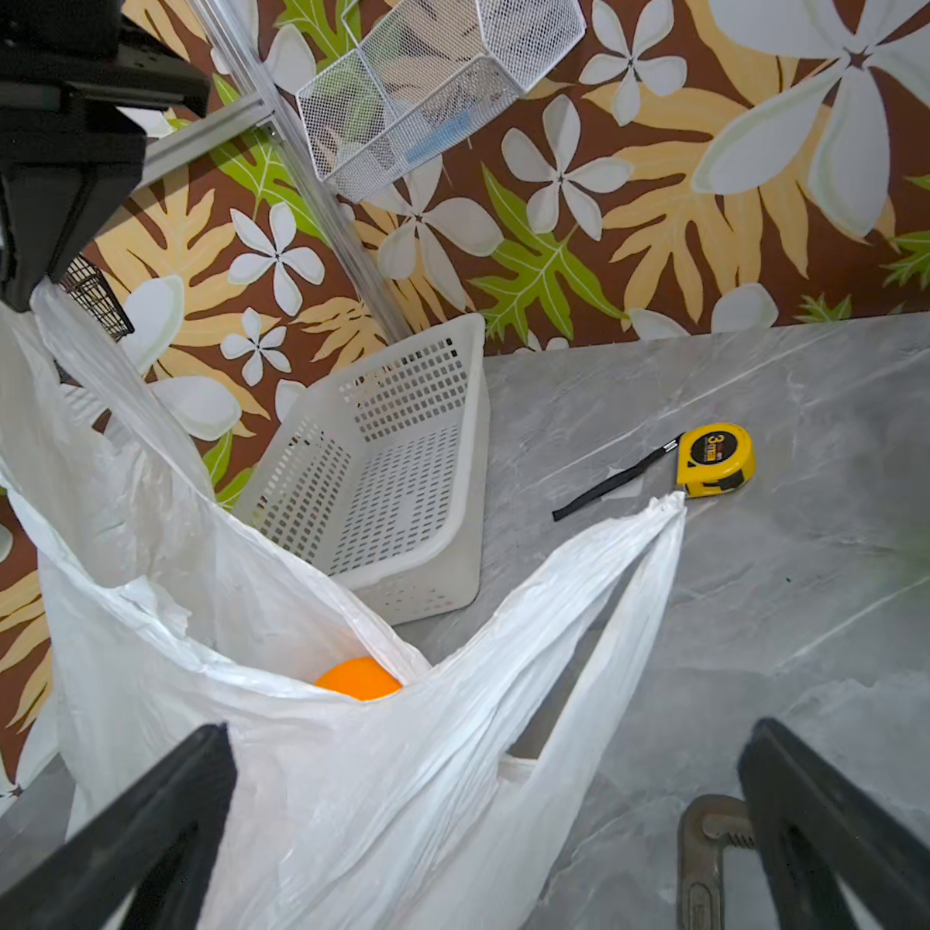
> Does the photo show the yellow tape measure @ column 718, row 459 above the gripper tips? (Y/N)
Y.
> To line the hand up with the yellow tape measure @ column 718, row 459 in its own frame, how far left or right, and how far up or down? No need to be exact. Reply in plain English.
To center the yellow tape measure @ column 718, row 459 on the tool axis, the gripper moves 177 mm to the right and 90 mm down.
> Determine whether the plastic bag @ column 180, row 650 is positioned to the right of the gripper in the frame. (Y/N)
N
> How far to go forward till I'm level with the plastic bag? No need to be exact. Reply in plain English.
Moving straight along its axis, the tool tip reaches the level of the plastic bag after 114 mm.
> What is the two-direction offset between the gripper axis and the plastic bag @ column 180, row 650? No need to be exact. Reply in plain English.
The sideways and vertical offset from the gripper's axis to the plastic bag @ column 180, row 650 is 139 mm to the left and 93 mm down.
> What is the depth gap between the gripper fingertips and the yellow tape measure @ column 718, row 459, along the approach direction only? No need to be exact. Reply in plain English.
Counting only the direction the gripper points, the yellow tape measure @ column 718, row 459 is ahead of the jaw tips by 289 mm.
